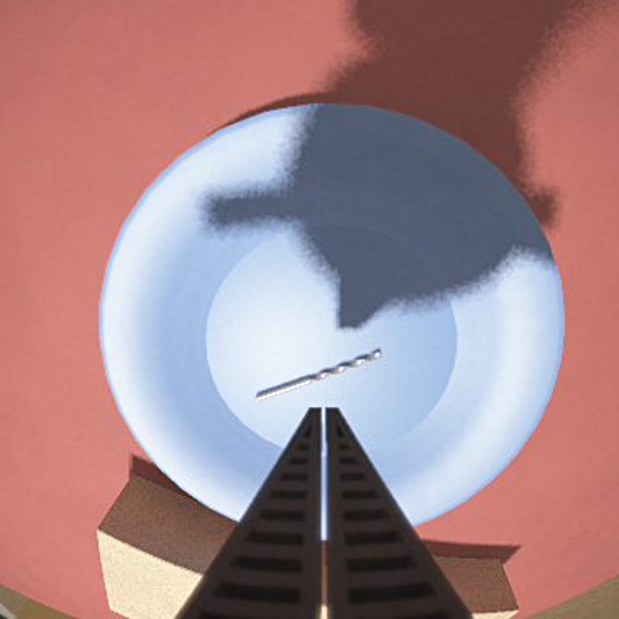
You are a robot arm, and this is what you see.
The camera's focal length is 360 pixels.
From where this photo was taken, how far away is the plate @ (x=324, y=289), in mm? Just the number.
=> 135
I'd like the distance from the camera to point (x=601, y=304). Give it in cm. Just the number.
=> 13.3
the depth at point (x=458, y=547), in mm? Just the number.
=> 182
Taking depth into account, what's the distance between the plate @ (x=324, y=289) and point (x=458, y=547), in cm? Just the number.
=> 19.0
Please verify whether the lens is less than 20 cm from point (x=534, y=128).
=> Yes.
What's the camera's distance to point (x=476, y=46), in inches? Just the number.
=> 4.2
